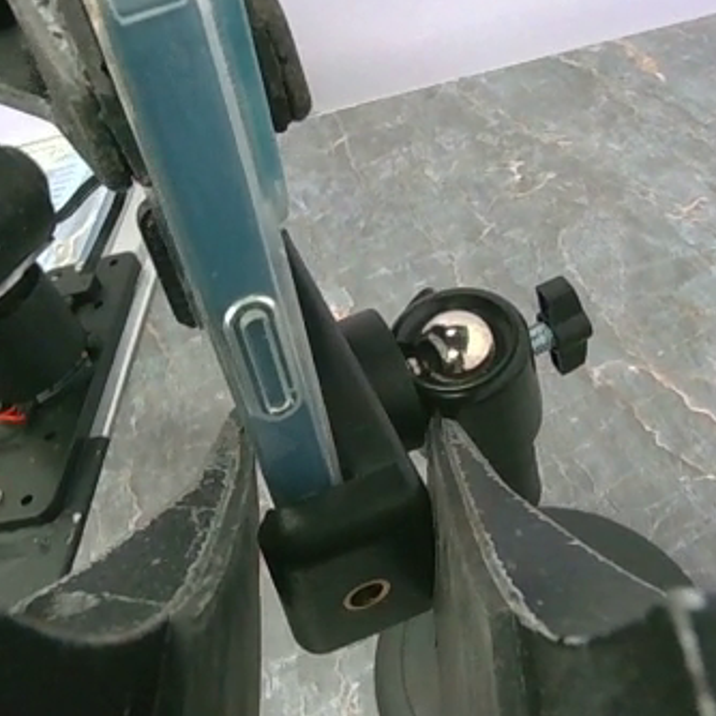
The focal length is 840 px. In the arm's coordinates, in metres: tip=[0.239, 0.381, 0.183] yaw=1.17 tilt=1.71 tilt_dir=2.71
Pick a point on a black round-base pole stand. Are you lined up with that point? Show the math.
Black round-base pole stand: at (408, 663)
Spot straight below the gripper: (358, 440)
Offset right in the image ≈ -0.024 m (as if seen from straight overhead; perspective puts the point's pixel right of the landing spot)
Offset up in the image ≈ 0.038 m (as if seen from straight overhead; perspective puts the point's pixel below the landing spot)
Image right, in the arm's axes = (cos(yaw), sin(yaw)) = (cos(1.17), sin(1.17)) = (0.390, 0.921)
Image up, in the arm's axes = (-sin(yaw), cos(yaw)) = (-0.921, 0.390)
Move = offset right × image right + offset up × image up = -0.024 × (0.390, 0.921) + 0.038 × (-0.921, 0.390) = (-0.044, -0.007) m
New position = tip + move = (0.239, 0.381) + (-0.044, -0.007) = (0.195, 0.374) m
Distance to move = √((-0.044)² + (-0.007)²) = 0.045 m
Lined up (within 0.02 m)? 0.045 ≥ 0.02, so no
